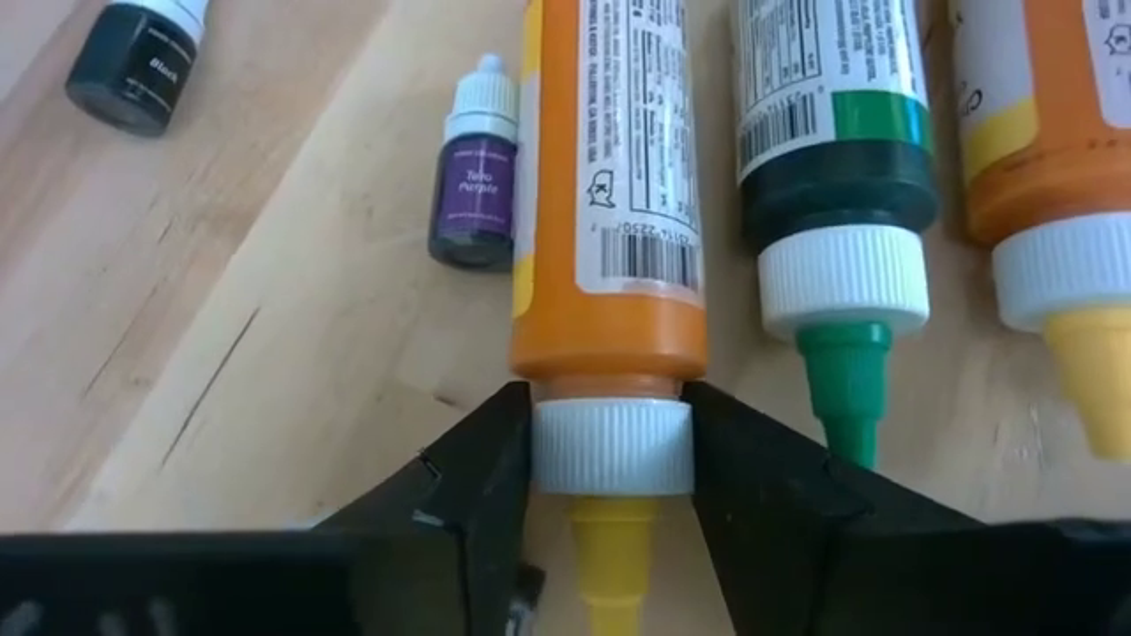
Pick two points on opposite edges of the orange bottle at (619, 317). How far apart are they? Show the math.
True size ≈ 3.2 cm
Opposite edges: (515, 317), (704, 317)
Size in pixels = 704 - 515 = 189 px
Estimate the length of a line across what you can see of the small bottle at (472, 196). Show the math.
True size ≈ 4.4 cm
Opposite edges: (470, 268), (478, 67)
Size in pixels = √((478 - 470)² + (268 - 67)²) = 201 px
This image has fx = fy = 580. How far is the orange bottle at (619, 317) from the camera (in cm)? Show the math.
Depth = focal length × true size / size in pixels = 580 × 3.2 / 189 = 9.8 cm
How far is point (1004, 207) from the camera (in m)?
0.11
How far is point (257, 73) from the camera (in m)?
0.14
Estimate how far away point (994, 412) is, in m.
0.12
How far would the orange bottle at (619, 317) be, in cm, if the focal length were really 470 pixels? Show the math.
Depth = focal length × true size / size in pixels = 470 × 3.2 / 189 = 8.0 cm
